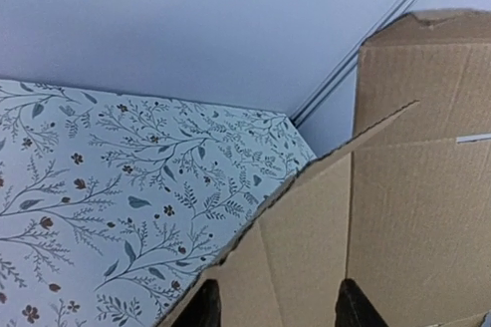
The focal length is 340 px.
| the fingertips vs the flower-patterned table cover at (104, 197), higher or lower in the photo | Lower. |
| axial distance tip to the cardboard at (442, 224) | 9.0 centimetres. |
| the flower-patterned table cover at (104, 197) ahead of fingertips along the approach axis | 24.0 centimetres. |
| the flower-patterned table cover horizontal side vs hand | Left. |
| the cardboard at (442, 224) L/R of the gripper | Right. |
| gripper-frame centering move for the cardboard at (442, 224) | Right 10.7 centimetres and down 5.8 centimetres. |
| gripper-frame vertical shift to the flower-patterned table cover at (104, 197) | Down 15.9 centimetres. |
